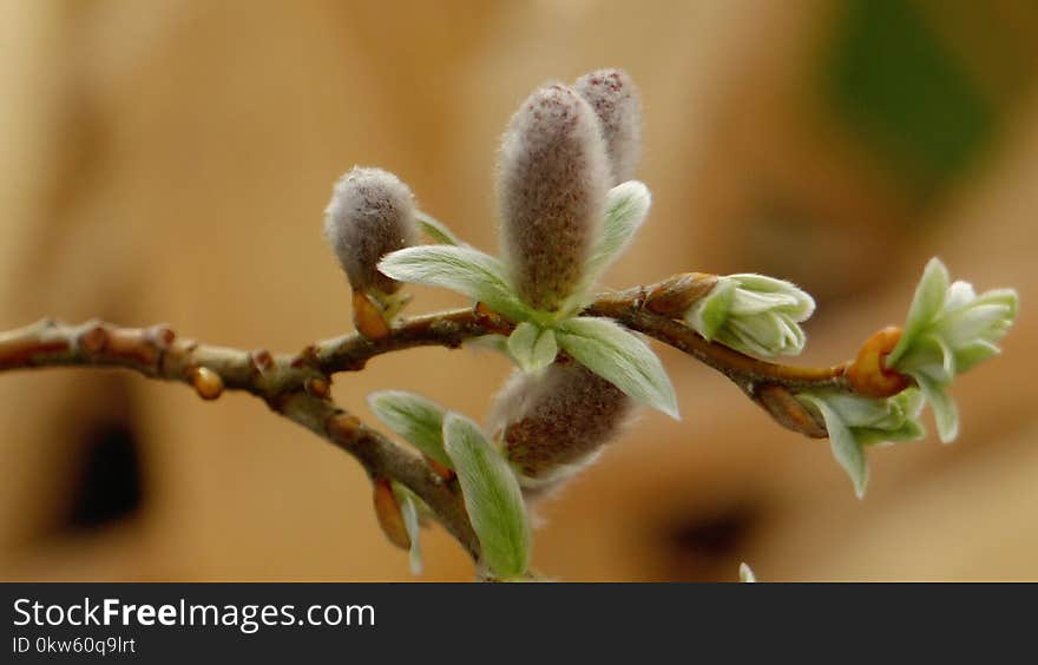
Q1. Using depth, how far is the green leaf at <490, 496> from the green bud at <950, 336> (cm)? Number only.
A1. 4.3

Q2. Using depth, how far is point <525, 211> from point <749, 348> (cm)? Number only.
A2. 2.2

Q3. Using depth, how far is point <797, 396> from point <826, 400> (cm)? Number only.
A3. 0.3

